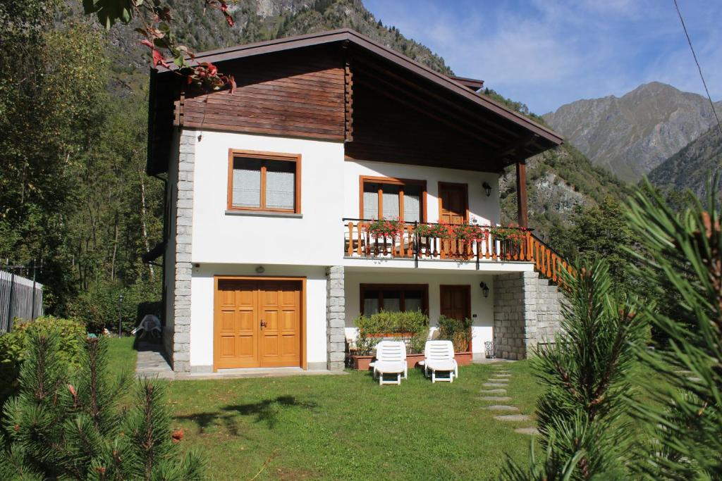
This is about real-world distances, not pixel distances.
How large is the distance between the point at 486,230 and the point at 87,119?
1883 centimetres

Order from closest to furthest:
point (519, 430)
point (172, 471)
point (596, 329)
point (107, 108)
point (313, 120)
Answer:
1. point (596, 329)
2. point (172, 471)
3. point (519, 430)
4. point (313, 120)
5. point (107, 108)

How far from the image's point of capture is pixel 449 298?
14.6 meters

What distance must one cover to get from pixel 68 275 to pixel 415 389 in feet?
51.5

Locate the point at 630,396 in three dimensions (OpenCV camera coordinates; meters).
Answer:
(0.47, 0.27, 0.95)

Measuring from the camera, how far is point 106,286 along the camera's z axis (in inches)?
973

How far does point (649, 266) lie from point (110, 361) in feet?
5.80

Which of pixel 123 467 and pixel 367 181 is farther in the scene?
pixel 367 181

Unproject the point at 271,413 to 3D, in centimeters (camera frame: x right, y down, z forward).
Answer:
(-120, 233, 737)

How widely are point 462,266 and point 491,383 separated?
3646mm

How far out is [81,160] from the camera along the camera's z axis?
77.2 feet

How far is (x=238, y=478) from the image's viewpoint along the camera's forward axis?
4.92m

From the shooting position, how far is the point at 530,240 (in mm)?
13758

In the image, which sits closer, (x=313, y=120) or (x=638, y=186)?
(x=638, y=186)

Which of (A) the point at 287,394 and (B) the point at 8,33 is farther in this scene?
(B) the point at 8,33

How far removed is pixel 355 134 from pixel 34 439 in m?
12.4

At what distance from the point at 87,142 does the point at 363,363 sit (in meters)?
20.8

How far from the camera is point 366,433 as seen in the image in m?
6.38

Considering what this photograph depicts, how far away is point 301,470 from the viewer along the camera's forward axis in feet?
16.8

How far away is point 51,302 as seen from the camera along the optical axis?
1844cm

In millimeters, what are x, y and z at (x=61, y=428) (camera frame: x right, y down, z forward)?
(-978, 615, 1782)

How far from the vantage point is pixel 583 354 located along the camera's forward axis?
1.06 meters

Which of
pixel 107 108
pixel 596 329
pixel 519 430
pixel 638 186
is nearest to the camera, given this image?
pixel 638 186
